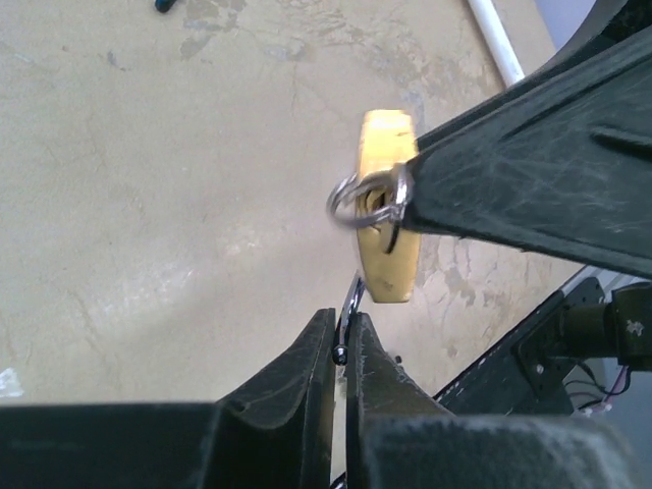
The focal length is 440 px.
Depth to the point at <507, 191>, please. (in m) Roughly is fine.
Looks like 0.08 m.
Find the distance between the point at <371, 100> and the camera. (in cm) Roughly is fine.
45 cm.
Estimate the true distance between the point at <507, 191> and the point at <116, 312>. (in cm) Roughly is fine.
~29 cm
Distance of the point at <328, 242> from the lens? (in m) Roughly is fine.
Close to 0.39 m.
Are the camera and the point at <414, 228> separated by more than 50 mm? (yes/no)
Yes.
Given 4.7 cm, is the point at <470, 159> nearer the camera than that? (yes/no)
No.
